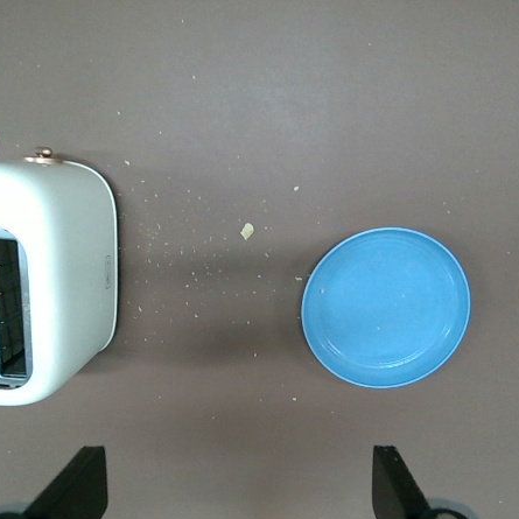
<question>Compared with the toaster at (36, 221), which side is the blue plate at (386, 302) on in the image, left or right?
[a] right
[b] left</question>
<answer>a</answer>
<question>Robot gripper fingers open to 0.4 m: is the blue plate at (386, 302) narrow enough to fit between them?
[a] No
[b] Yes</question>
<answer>b</answer>
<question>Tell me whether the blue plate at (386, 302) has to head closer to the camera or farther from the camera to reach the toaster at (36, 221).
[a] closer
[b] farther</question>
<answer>a</answer>
